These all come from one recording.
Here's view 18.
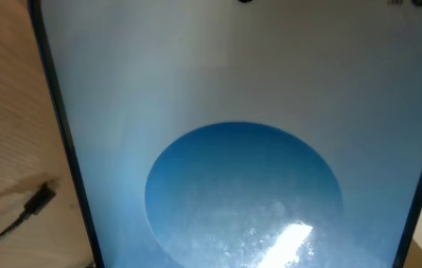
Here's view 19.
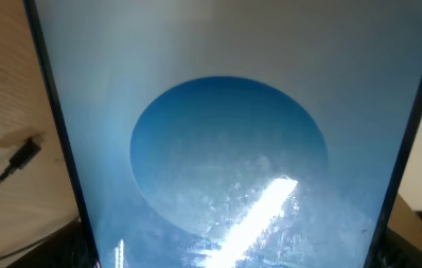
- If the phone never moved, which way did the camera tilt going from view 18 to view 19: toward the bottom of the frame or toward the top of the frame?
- toward the bottom of the frame
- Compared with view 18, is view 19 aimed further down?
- yes
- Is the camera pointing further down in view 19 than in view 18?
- yes
